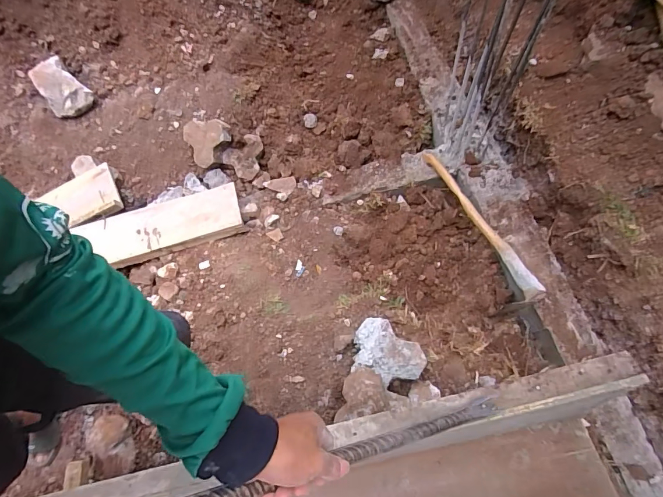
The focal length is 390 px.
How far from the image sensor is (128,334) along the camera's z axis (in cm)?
30.8

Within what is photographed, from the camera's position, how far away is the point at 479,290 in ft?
4.93

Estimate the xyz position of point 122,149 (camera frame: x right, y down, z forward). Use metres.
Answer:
(-0.925, -0.440, 1.746)

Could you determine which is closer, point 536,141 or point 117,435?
point 117,435

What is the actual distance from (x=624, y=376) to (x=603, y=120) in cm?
112.4

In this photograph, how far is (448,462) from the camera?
32.43 inches

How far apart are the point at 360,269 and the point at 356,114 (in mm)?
733

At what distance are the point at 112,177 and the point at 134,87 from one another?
43.3 centimetres

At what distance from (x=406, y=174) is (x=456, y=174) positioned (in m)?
0.20

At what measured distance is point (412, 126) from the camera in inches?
68.57

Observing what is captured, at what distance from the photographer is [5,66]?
1767 mm

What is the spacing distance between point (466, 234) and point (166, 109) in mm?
1411

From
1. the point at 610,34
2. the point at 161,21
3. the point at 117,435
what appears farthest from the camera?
the point at 161,21

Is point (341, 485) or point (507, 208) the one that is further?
point (507, 208)

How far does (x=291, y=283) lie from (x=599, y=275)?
105.7cm

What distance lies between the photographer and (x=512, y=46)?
1.57m

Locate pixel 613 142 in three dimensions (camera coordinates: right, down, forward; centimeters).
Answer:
(94.4, -35.6, 132.2)

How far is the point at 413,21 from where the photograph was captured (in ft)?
6.62

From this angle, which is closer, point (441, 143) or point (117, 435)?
point (117, 435)

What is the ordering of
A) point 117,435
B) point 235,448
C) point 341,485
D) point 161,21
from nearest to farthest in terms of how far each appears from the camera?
point 235,448, point 341,485, point 117,435, point 161,21

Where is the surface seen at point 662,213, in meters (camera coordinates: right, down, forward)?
(1.030, -0.108, 1.226)

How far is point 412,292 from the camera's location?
1.48 m

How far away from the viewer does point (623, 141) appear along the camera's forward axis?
1.31 metres
